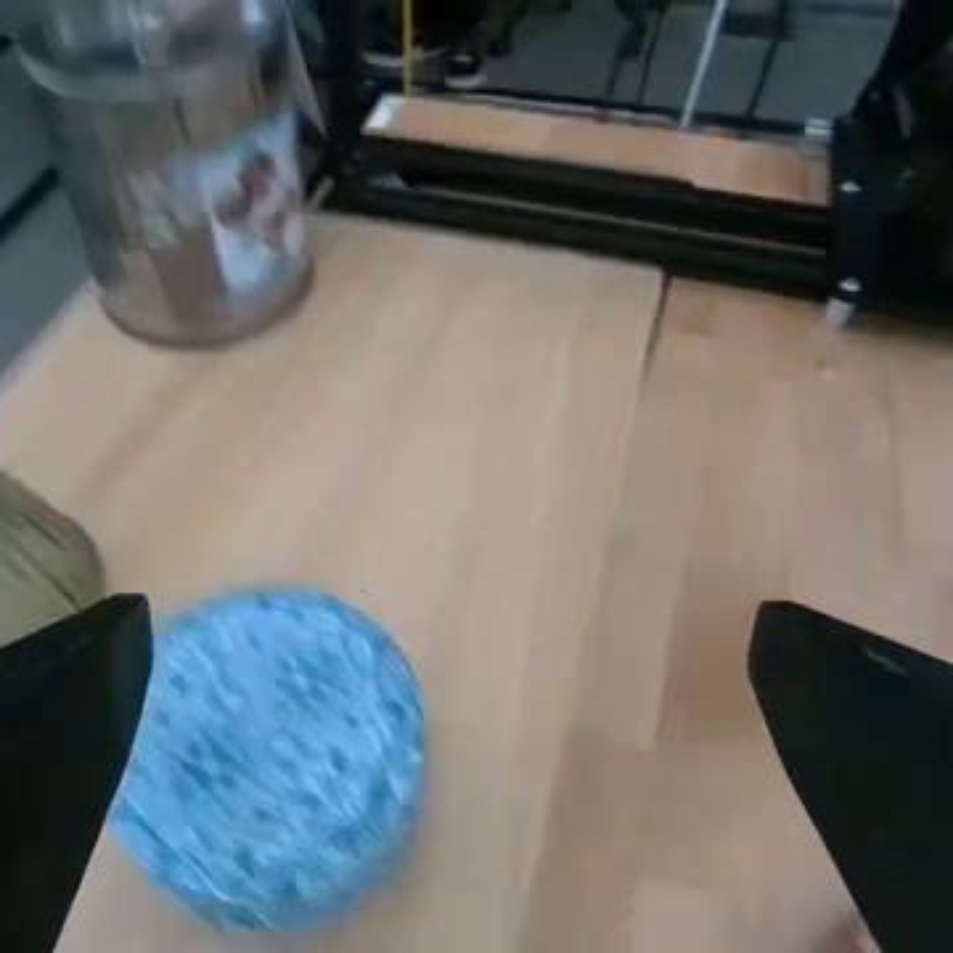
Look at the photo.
> Which direction and how far sideways to align the fingertips with the blue patterned holder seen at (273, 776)?
1) 27 mm to the right
2) 27 mm to the left
2)
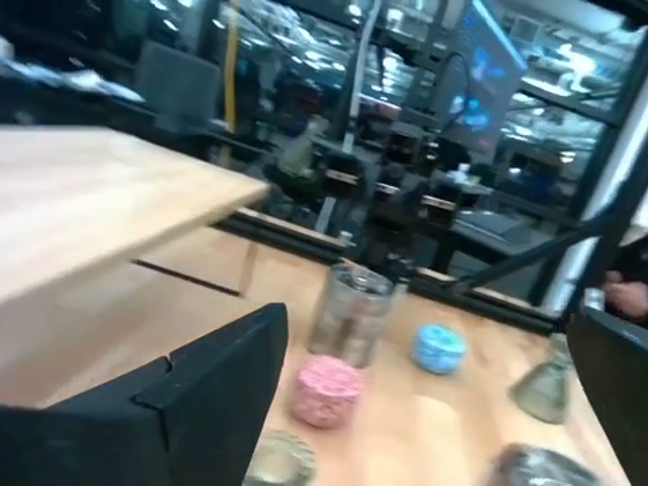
> Which direction and how far sideways to align the fingertips with the pink holder seen at (330, 382)?
1) 58 mm to the left
2) 58 mm to the right
1)
